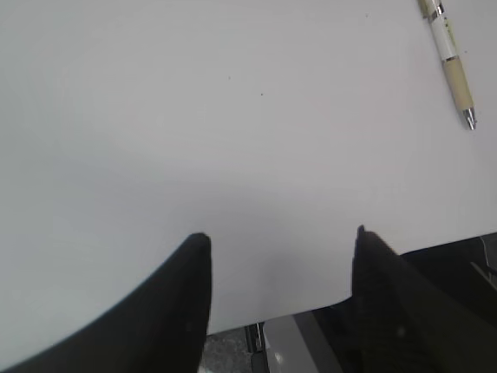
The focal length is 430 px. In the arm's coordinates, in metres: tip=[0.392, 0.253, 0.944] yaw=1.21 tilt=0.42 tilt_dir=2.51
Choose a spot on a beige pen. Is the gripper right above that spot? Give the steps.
Beige pen: pixel (457, 87)
Spot straight below the gripper: (249, 203)
Error right in the image ≈ 0.150 m
Error up in the image ≈ 0.085 m
Image right, in the arm's axes = (cos(yaw), sin(yaw)) = (cos(1.21), sin(1.21)) = (0.353, 0.936)
Image up, in the arm's axes = (-sin(yaw), cos(yaw)) = (-0.936, 0.353)
Move = error right × image right + error up × image up = 0.150 × (0.353, 0.936) + 0.085 × (-0.936, 0.353) = (-0.027, 0.170) m
Target = tip + move = (0.392, 0.253) + (-0.027, 0.170) = (0.365, 0.423) m
Length of the move = √((-0.027)² + 0.170²) = 0.172 m
Lined up (within 0.02 m)? 0.172 ≥ 0.02, so no
